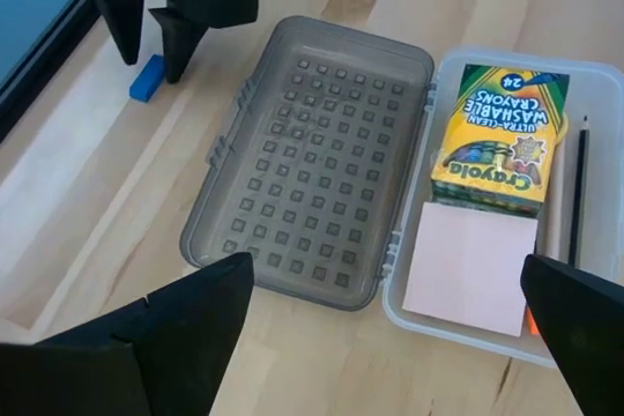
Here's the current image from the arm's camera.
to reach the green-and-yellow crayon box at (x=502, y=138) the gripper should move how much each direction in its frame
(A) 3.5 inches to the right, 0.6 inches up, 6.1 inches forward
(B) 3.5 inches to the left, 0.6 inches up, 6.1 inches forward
A
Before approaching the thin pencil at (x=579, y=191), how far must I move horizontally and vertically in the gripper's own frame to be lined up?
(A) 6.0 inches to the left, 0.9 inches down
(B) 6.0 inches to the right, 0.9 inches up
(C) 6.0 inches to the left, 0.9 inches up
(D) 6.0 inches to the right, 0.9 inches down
D
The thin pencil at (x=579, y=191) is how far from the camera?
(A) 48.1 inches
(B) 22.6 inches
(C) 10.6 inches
C
